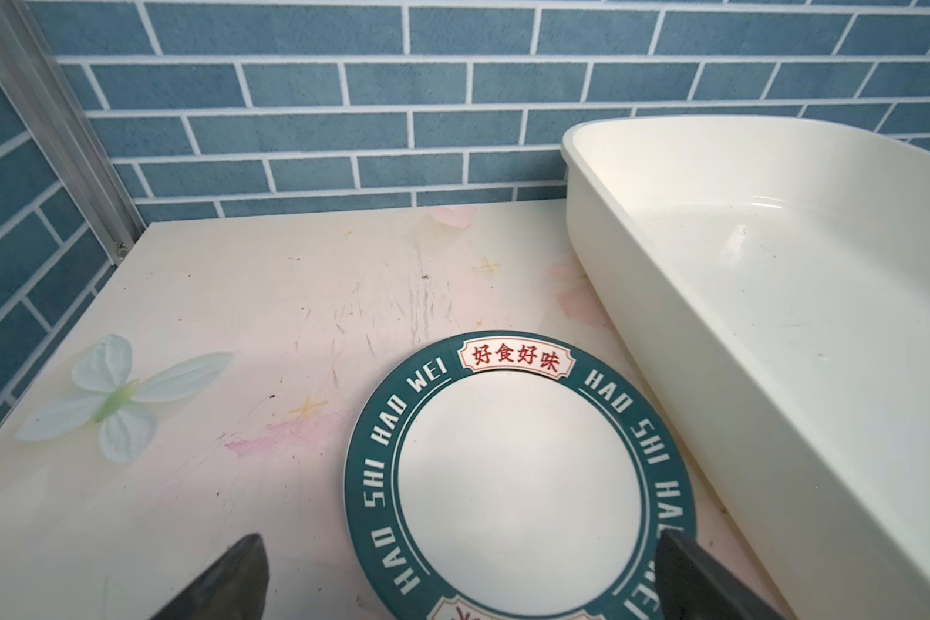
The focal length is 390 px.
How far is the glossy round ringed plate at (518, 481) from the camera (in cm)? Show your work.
True size ≈ 17.9 cm
Edge pixels: (344, 485), (689, 485)
Apparent size = 689 - 344 = 345 px
Distance = focal length × true size / apparent size = 390 × 17.9 / 345 = 20.2 cm
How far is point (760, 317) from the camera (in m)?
0.315
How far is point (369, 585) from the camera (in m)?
0.174
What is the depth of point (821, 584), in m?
0.151
